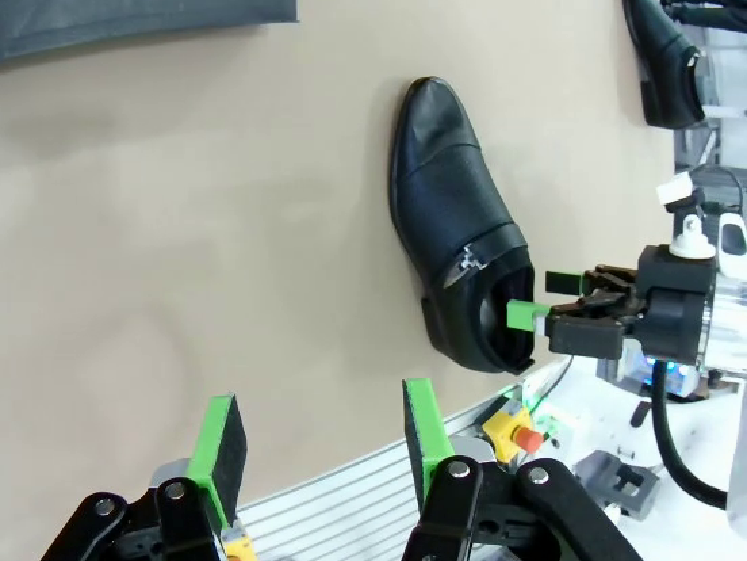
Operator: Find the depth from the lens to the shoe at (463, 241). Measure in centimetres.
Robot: 39.8 cm
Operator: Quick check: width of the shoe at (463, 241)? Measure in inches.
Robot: 3.9 in
